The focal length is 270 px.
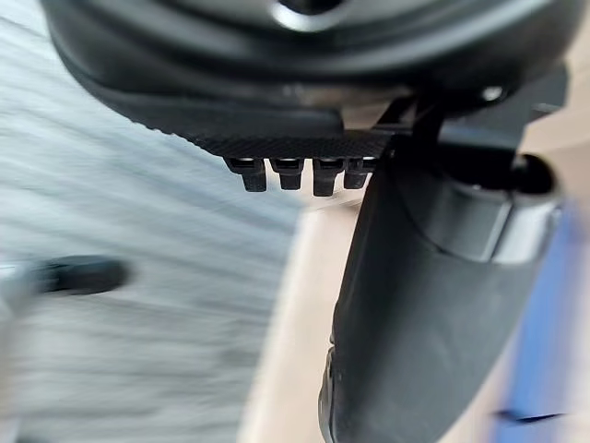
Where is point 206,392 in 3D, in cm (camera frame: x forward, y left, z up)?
(58.2, 21.2, -33.3)

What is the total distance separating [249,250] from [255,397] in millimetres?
339

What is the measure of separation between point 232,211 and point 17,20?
48.6 centimetres

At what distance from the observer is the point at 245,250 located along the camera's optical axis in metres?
0.635

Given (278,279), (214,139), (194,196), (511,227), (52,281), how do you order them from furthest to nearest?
(278,279) → (194,196) → (52,281) → (214,139) → (511,227)

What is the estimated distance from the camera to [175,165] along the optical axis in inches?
22.29

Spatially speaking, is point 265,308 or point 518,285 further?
point 265,308

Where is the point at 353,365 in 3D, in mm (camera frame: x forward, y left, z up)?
(65, -11, -30)

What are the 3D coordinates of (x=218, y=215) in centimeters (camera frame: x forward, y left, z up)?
(60.6, 19.4, 4.3)

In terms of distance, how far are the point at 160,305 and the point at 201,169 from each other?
289mm

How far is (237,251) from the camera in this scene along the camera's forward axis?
2.047 feet

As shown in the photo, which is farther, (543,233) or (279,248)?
(279,248)

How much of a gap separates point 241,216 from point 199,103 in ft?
1.954

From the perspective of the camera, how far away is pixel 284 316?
0.679 metres

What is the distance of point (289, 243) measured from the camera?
69.1 cm

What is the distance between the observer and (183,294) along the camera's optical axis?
1.854ft

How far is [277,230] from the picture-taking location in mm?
677

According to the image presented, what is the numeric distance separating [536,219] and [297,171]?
0.374 ft

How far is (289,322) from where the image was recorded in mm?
686

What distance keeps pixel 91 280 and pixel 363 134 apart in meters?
0.571

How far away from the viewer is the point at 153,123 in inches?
2.28

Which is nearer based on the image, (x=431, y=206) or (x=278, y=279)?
(x=431, y=206)

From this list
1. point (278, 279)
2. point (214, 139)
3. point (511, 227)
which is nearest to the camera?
point (511, 227)
